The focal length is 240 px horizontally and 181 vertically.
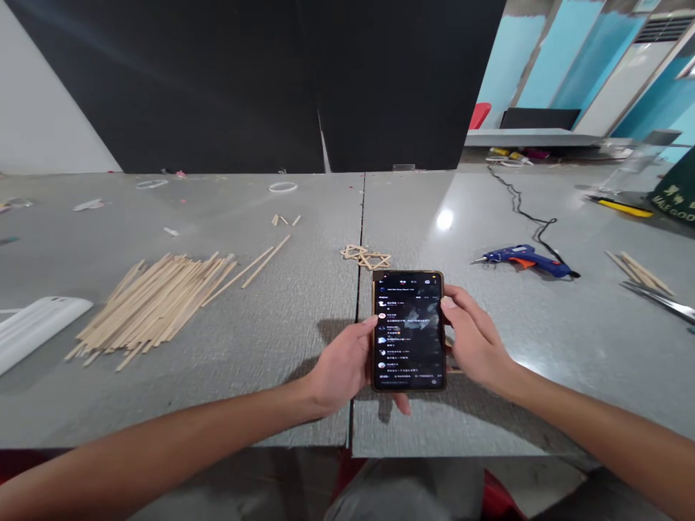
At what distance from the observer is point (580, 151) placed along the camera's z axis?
0.879 metres

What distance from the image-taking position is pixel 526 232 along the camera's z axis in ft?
1.613

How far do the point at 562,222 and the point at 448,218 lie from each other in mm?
271

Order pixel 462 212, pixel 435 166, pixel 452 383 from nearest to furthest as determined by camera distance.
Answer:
pixel 452 383, pixel 462 212, pixel 435 166

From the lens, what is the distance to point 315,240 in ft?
1.710

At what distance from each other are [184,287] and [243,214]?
0.983 feet

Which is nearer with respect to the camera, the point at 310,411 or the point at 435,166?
the point at 310,411

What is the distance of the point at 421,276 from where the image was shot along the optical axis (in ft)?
0.827

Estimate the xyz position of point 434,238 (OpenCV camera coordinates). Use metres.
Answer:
(0.192, -0.064, 0.497)

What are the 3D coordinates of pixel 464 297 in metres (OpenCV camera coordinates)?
(0.127, 0.053, 0.242)

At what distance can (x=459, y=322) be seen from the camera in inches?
8.63

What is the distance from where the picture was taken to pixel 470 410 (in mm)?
244

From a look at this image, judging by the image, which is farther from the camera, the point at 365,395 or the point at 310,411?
the point at 365,395

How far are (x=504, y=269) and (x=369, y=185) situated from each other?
0.526 metres

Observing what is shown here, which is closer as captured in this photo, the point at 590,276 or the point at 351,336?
the point at 351,336

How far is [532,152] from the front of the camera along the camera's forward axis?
2.897 feet

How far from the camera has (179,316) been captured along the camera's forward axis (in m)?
0.389

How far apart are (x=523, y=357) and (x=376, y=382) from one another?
197 mm

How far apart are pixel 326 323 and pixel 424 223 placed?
380 millimetres

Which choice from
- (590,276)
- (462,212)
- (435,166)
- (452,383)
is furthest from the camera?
(435,166)

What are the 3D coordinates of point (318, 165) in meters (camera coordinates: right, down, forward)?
(-0.098, -0.441, 0.835)

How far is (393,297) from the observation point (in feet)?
0.830

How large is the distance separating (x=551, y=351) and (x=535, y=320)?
56 mm
